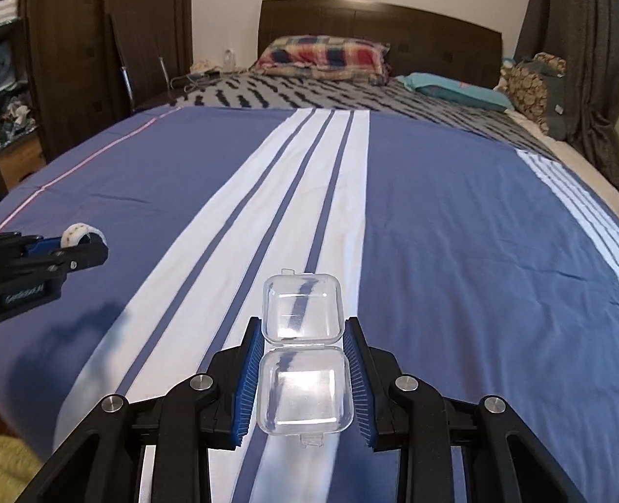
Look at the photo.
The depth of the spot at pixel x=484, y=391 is 0.17 metres.
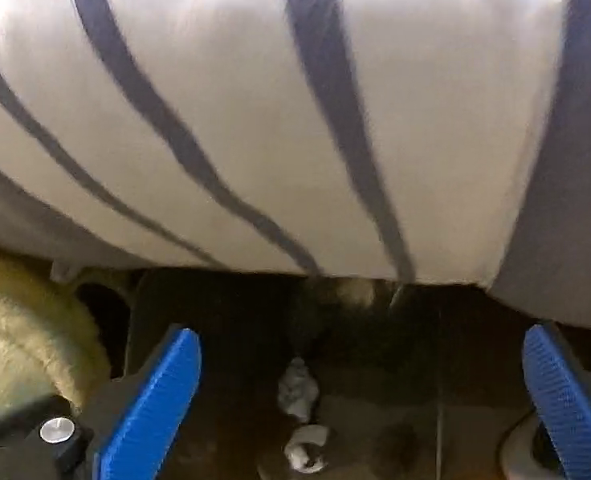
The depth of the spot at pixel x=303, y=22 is 0.09 metres.
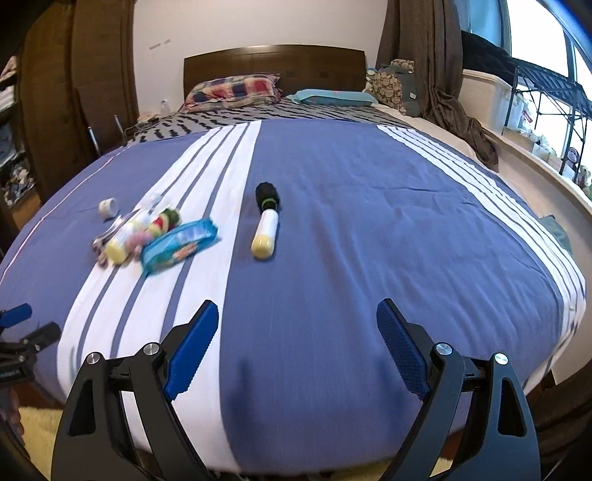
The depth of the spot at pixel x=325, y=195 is 0.31 metres.
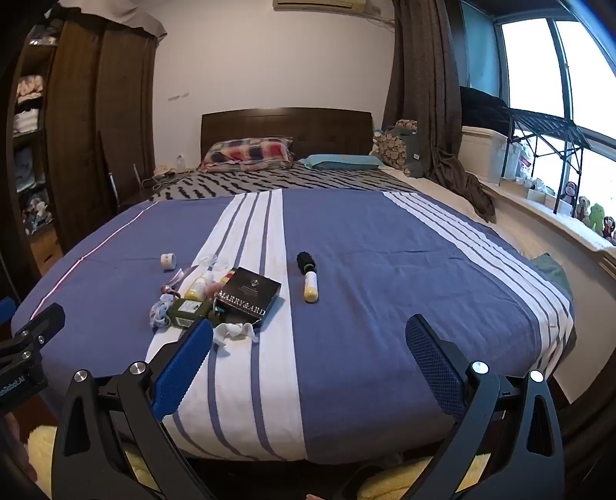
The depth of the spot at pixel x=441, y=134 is 1.19 metres.
